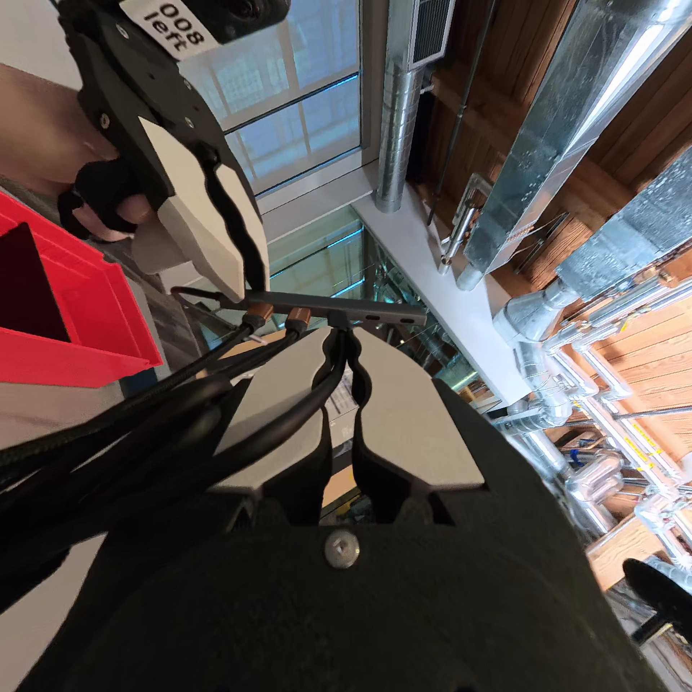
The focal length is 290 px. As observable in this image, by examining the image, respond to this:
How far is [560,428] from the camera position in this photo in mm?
3754

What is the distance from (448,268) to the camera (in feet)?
10.20

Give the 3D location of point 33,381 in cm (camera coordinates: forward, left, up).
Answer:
(36.6, 39.4, -4.5)

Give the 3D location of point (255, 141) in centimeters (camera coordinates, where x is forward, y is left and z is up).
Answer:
(286.0, 88.9, 201.8)

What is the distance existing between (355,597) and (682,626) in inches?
89.46

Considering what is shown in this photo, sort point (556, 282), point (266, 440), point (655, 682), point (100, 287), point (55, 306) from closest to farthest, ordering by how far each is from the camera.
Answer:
point (655, 682), point (266, 440), point (55, 306), point (100, 287), point (556, 282)

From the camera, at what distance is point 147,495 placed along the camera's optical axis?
0.06 meters

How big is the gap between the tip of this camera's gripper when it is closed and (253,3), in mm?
171

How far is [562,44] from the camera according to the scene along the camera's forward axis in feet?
4.37

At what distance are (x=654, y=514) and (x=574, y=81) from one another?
2846mm

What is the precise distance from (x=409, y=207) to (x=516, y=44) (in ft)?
5.22

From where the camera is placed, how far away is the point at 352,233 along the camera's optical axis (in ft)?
15.65

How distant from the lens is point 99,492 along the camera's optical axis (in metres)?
0.07

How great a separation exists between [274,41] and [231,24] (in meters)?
3.17

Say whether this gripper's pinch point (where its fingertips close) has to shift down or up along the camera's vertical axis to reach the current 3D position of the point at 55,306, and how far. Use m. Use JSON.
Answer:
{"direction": "up", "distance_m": 0.042}

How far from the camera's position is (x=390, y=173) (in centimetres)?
308.6

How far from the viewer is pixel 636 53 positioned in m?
1.17

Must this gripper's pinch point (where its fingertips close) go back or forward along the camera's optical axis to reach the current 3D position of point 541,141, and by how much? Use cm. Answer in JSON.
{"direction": "forward", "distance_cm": 149.2}

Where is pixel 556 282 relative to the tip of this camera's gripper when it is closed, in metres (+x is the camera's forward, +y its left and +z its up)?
(2.032, -1.579, 0.468)

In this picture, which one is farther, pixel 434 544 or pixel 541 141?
pixel 541 141

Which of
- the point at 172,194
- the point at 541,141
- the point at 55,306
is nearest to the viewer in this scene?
the point at 172,194

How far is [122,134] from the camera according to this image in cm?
12.5

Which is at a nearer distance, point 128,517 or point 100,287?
point 128,517

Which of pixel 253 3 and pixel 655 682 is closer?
pixel 655 682

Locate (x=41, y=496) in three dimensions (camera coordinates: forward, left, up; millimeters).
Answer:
(64, 67, -33)

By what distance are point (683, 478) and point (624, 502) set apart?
0.60 metres

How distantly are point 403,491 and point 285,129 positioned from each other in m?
3.66
